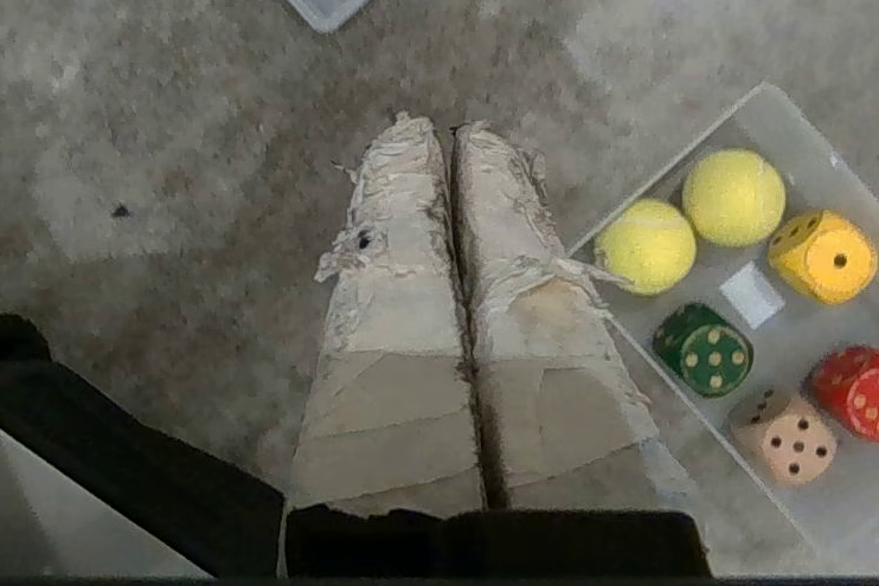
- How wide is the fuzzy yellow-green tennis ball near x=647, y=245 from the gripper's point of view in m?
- About 0.057 m across.
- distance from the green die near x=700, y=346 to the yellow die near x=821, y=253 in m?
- ~0.100 m
